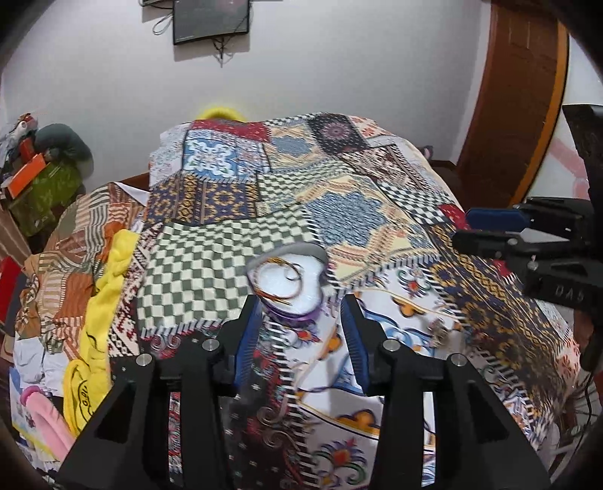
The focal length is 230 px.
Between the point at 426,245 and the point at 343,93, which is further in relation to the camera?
the point at 343,93

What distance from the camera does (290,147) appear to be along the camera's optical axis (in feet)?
2.09

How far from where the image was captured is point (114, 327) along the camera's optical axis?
227 mm

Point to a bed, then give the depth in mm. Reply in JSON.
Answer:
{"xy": [339, 211], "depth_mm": 376}

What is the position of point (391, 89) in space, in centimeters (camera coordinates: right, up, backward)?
(60.8, 105.2, -124.7)

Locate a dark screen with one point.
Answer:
(211,19)

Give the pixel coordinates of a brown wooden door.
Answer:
(524, 97)

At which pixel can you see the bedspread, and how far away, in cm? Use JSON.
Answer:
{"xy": [211, 271], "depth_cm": 28.5}

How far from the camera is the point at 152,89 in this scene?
0.86 metres

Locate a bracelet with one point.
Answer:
(276, 277)

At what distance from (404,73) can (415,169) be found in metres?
1.18

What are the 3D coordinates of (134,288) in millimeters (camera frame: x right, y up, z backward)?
(-241, -65, -264)

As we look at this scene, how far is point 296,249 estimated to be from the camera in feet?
0.95

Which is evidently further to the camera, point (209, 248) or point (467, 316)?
point (209, 248)

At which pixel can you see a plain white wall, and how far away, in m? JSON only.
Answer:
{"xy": [358, 64], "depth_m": 1.088}

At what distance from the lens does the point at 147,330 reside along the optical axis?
8.95 inches

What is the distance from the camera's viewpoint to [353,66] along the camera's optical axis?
1.10m

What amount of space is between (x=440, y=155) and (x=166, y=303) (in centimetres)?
230.7

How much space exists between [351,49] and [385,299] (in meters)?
1.46

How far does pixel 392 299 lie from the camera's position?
230 mm

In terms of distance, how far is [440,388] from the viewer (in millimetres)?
59

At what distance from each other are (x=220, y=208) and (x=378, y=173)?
362 mm

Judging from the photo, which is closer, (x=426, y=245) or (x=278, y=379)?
(x=278, y=379)
